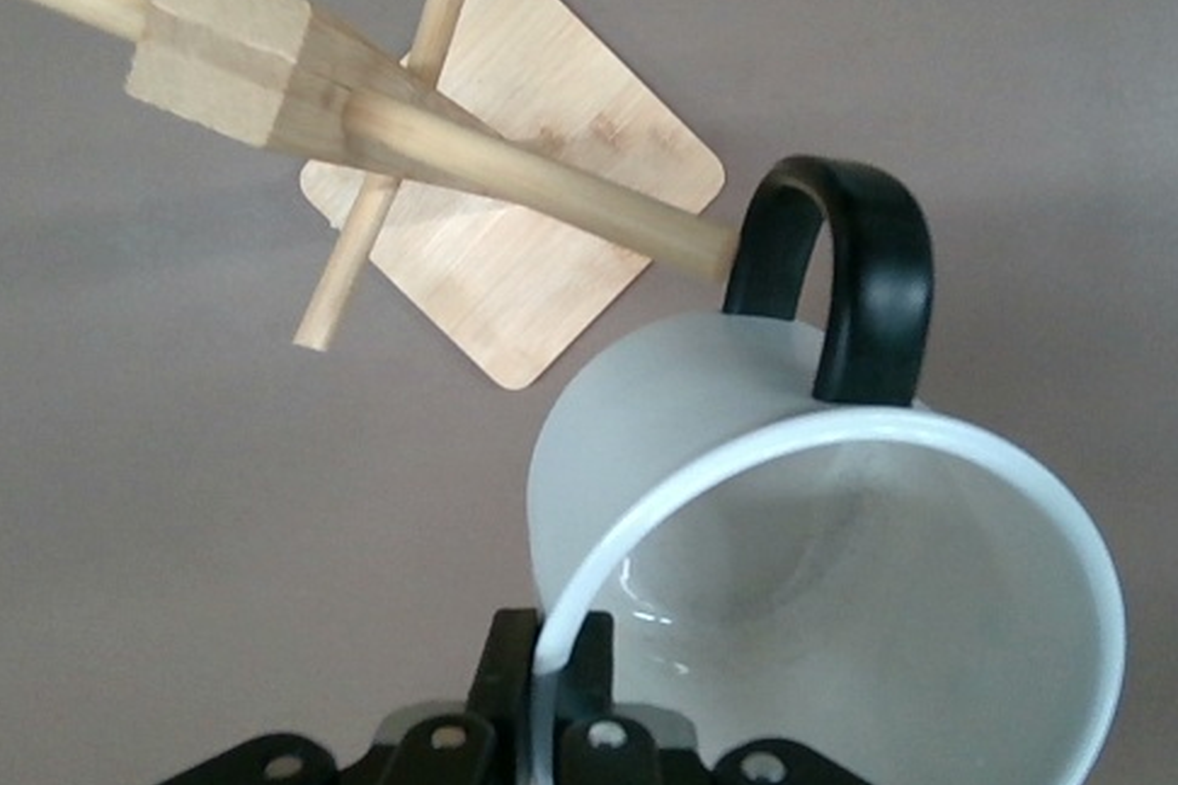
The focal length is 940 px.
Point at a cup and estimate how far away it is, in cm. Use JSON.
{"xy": [835, 568], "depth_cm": 21.3}
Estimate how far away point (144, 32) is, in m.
0.15
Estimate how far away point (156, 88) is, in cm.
15.4
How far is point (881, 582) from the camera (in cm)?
20.3
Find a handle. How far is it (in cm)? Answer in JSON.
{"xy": [883, 272], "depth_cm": 13.0}
